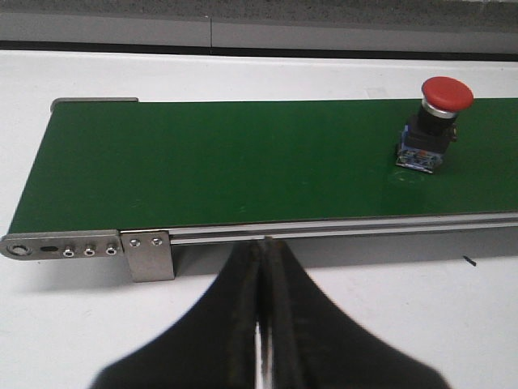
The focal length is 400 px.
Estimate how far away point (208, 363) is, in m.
0.061
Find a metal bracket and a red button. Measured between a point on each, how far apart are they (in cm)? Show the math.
Metal bracket: pixel (146, 247), depth: about 29.6 cm
Red button: pixel (447, 93), depth: about 29.8 cm
Gap in the image plane: about 25.1 cm
Depth gap = 29.8 - 29.6 = 0.2 cm
Straight-line distance = sqrt(gap in the image plane^2 + depth gap^2) = sqrt(25.1^2 + 0.2^2) = 25.1 cm
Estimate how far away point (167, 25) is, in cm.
54.9
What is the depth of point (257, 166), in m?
0.336
